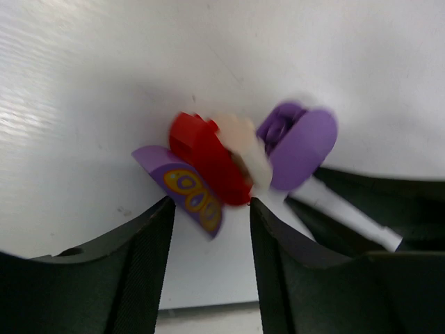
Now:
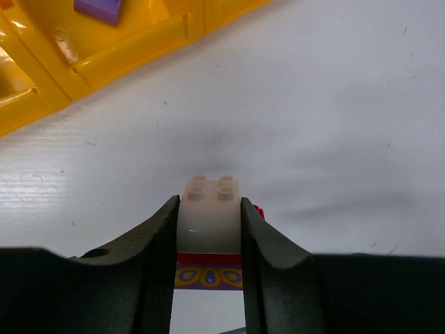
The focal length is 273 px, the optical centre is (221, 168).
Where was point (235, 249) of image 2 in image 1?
moved
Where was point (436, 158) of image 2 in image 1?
out of view
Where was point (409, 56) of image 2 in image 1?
out of view
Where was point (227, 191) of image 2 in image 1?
moved
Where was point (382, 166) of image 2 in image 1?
out of view
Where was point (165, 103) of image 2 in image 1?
out of view
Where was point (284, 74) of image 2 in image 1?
out of view
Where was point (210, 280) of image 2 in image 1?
moved
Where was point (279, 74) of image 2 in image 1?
out of view
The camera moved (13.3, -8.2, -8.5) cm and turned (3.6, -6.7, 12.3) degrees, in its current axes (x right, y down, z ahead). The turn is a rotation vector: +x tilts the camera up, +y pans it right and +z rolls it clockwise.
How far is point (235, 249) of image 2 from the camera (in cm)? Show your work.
In image 1: it moved, so can't triangulate
Depth by eye ≈ 13.3 cm
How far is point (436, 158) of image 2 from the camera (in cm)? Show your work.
In image 1: out of view, so can't triangulate
Depth by eye ≈ 43.0 cm
